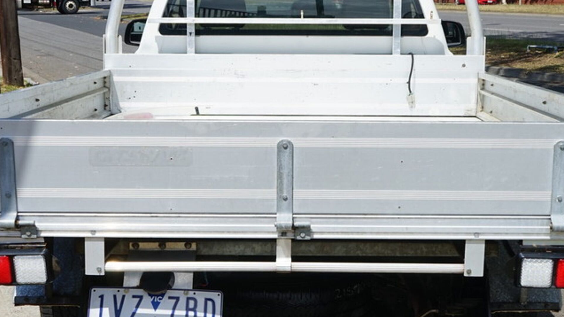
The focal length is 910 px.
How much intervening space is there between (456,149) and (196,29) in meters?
3.41

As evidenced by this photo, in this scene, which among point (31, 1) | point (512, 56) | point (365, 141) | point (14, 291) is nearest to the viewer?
point (365, 141)

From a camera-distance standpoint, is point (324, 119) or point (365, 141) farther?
point (324, 119)

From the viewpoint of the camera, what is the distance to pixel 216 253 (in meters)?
3.11

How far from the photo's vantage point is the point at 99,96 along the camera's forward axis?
5052 mm

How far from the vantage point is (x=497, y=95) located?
4.78 m

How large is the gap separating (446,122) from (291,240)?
28.8 inches

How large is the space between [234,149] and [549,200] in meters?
1.02

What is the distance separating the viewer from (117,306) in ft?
10.9

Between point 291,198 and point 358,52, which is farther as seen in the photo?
point 358,52

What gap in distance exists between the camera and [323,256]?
315cm

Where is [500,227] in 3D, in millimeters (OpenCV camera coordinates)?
(707, 224, 2943)

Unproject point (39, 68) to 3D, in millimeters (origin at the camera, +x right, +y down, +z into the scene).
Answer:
(-5149, -1920, 19484)

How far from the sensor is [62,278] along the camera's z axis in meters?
3.39

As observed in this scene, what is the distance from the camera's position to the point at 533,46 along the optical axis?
67.5 ft

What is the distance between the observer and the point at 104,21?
4355 cm

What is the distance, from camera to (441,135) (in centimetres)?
288

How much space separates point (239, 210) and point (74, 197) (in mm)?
537

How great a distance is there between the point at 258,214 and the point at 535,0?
69540mm

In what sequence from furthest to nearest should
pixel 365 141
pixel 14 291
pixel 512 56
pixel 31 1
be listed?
pixel 31 1
pixel 512 56
pixel 14 291
pixel 365 141

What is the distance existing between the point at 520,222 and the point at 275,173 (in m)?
0.81

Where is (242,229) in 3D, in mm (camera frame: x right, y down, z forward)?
(-128, 232, 2963)

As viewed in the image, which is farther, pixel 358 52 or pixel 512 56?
pixel 512 56
